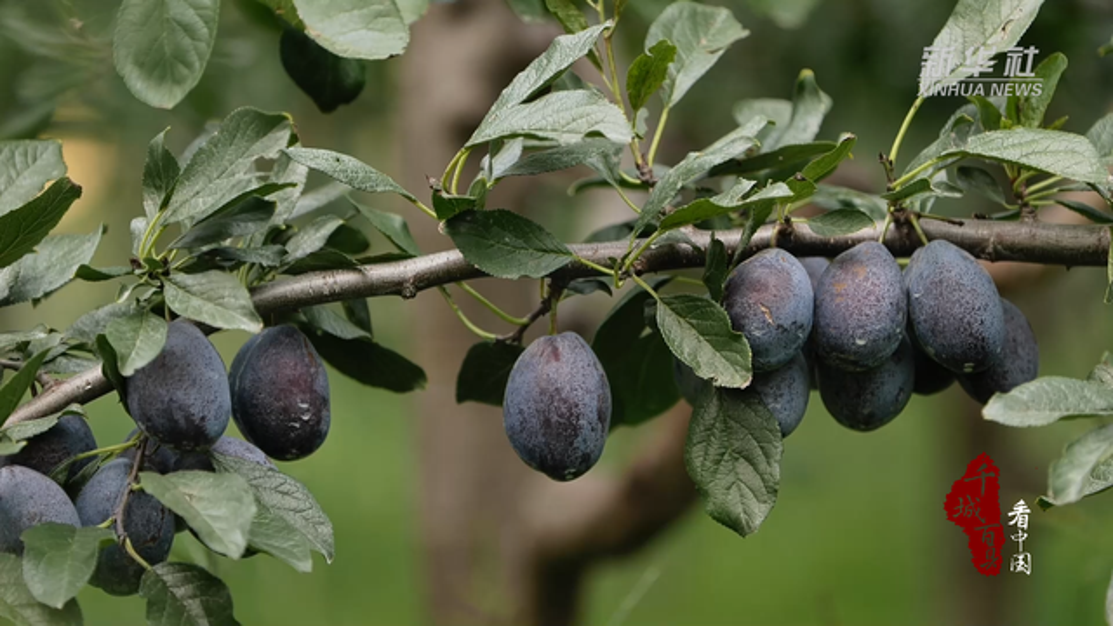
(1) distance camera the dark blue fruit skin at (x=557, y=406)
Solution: 50.1 centimetres
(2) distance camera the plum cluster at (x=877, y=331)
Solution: 50.5 centimetres
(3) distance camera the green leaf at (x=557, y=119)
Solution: 47.2 centimetres
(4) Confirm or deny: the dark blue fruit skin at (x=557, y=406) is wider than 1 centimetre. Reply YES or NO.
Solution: YES
